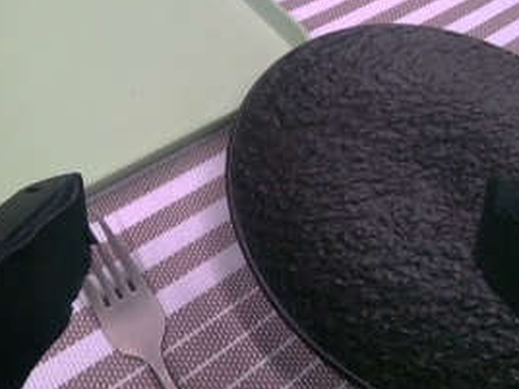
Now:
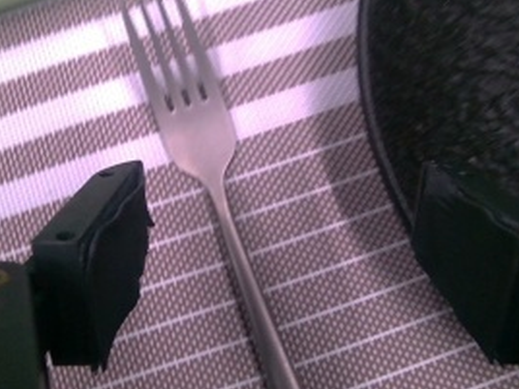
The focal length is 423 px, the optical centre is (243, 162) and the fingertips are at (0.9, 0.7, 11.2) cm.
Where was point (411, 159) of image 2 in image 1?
[292, 292]
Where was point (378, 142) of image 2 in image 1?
[265, 286]
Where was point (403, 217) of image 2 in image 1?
[303, 340]
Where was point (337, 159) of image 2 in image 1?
[247, 309]
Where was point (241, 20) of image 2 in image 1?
[151, 226]
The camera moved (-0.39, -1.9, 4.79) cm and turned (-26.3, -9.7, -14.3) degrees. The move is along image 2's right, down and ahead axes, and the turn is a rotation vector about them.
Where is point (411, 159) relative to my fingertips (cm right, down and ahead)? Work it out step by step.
Match in image 1: (292, 292)
Lens distortion: small
Corrected for the turn = (292, 292) rotated by (26.3, 9.7, 14.3) degrees = (354, 113)
Parallax in x = 354 - 411 = -57 px
Pixels from centre = 354 - 243 = 111 px
Depth = (focal length * move right - pixels from centre * move ahead) / parallax = (423 * (-0.39) - 111 * 4.79) / (-57) = (-164.97 - 531.69) / (-57) = -696.66 / (-57) = 12.2 cm
Right of the camera = (x - centre x) * depth / focal length = (411 - 243) * 12.2 / 423 = 4.8 cm
Down from the camera = (y - centre y) * depth / focal length = (159 - 162) * 12.2 / 423 = -0.1 cm
From the fingertips = (right, down, depth) - fingertips = (4.8, -0.1, 12.2) - (0.9, 0.7, 11.2) = (3.9, -0.8, 1.0) cm
Is that point where the fingertips would close? maybe
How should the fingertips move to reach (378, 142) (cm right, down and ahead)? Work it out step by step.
Match in image 1: (265, 286)
Lens distortion: small
Corrected for the turn = (265, 286) rotated by (26.3, 9.7, 14.3) degrees = (330, 100)
Parallax in x = 330 - 378 = -48 px
Pixels from centre = 330 - 243 = 87 px
Depth = (focal length * move right - pixels from centre * move ahead) / parallax = (423 * (-0.39) - 87 * 4.79) / (-48) = (-164.97 - 416.73) / (-48) = -581.7 / (-48) = 12.1 cm
Right of the camera = (x - centre x) * depth / focal length = (378 - 243) * 12.1 / 423 = 3.9 cm
Down from the camera = (y - centre y) * depth / focal length = (142 - 162) * 12.1 / 423 = -0.6 cm
From the fingertips = (right, down, depth) - fingertips = (3.9, -0.6, 12.1) - (0.9, 0.7, 11.2) = (3.0, -1.3, 0.9) cm
Is that point where the fingertips would close? maybe
